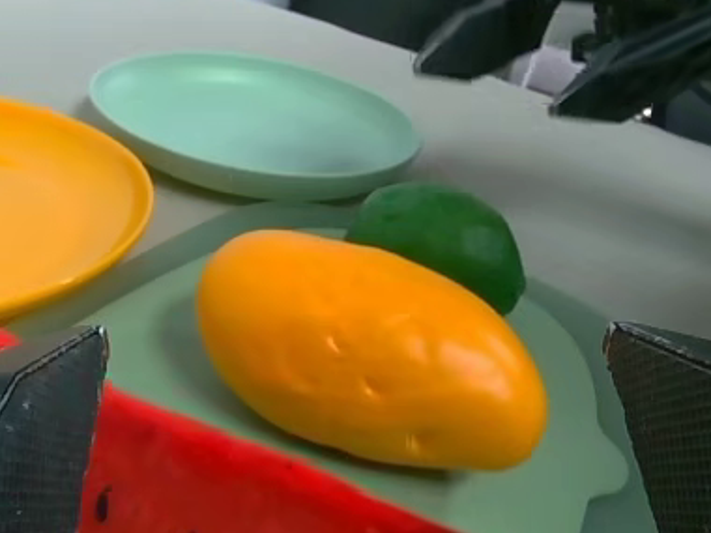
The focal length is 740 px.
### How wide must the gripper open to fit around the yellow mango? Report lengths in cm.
6.2 cm

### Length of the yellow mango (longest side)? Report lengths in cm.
11.0 cm

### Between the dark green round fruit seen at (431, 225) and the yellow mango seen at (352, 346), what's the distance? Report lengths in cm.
8.5 cm

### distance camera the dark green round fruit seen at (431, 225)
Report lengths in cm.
27.5 cm

